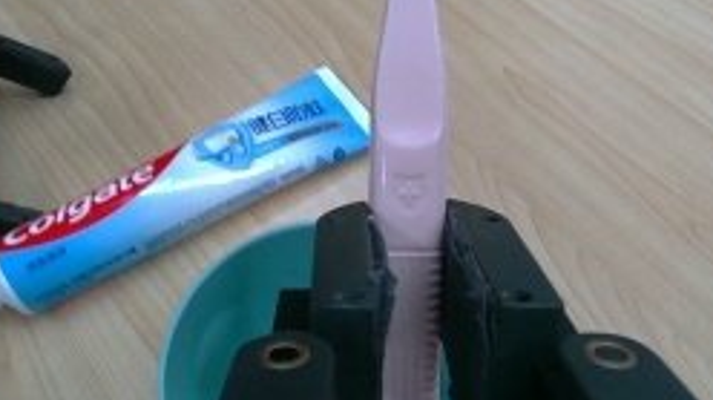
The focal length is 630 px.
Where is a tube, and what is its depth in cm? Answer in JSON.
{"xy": [297, 133], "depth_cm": 31.0}
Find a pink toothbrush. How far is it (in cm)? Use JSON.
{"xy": [409, 79], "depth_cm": 8.7}
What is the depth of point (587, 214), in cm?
29.6
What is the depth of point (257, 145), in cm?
30.2
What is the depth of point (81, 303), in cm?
29.3
